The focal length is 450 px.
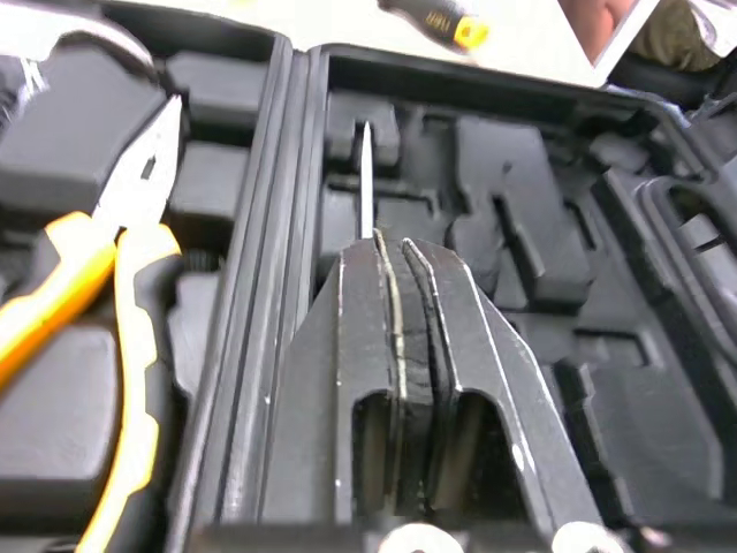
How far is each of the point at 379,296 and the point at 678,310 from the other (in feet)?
0.495

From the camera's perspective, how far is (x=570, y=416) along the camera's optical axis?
0.134 meters

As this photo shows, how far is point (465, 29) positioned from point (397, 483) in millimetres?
340

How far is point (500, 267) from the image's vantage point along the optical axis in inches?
6.50

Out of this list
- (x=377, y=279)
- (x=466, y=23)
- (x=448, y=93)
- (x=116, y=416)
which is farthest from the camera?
(x=466, y=23)

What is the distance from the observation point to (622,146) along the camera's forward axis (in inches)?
9.02

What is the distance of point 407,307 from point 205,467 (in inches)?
2.41

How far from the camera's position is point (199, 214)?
141mm

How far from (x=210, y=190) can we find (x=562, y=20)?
0.427 meters

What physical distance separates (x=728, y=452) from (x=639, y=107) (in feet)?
0.580

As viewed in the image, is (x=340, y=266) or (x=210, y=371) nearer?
(x=340, y=266)

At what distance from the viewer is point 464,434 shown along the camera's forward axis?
0.058 m

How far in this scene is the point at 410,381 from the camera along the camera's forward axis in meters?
0.058

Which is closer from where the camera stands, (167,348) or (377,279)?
(377,279)

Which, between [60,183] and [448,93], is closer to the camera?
[60,183]

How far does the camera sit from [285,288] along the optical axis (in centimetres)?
12.4

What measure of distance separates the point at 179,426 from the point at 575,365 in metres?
0.116

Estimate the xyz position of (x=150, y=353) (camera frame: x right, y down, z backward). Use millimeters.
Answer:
(-52, 19, -107)

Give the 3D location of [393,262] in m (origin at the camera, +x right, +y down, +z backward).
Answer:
(0.004, -0.002, -0.074)

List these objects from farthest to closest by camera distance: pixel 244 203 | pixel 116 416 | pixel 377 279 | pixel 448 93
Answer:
pixel 448 93 → pixel 244 203 → pixel 116 416 → pixel 377 279

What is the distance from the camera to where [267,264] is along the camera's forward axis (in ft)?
0.417

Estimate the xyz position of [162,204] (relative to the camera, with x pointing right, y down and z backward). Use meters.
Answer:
(-0.063, -0.022, -0.140)

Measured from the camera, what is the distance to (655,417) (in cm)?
13.7
